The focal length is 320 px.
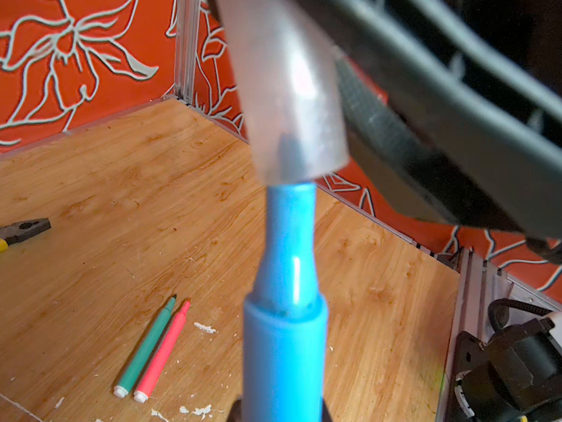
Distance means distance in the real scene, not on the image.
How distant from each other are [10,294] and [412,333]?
20.84 inches

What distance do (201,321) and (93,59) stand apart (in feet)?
1.63

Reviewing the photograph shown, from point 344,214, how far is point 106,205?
1.366ft

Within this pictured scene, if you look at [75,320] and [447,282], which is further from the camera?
[447,282]

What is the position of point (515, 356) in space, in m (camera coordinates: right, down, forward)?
(0.249, 0.146, 0.346)

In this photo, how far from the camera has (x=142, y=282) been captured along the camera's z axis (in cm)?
41.8

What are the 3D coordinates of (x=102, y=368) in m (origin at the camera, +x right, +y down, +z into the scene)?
(-0.192, 0.159, 0.335)

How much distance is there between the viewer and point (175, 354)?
1.200 feet

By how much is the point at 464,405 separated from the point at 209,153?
0.57m

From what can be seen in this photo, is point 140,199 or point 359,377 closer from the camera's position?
point 359,377

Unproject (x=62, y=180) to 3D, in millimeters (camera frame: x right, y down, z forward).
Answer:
(-342, -44, 500)

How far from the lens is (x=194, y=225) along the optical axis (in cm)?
51.2

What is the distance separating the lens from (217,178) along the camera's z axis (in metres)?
0.61

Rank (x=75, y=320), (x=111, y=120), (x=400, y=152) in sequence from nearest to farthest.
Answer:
1. (x=400, y=152)
2. (x=75, y=320)
3. (x=111, y=120)

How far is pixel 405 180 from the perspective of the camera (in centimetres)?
7.6

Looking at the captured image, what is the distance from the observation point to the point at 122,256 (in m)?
0.44

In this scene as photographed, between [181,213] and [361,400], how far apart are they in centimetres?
36.2

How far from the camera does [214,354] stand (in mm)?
380

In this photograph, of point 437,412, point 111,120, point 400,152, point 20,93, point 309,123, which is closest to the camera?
point 309,123

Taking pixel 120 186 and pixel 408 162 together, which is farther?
pixel 120 186

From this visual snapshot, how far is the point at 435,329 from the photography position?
0.50 m

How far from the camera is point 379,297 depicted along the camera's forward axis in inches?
20.19

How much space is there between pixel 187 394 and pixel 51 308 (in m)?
0.18
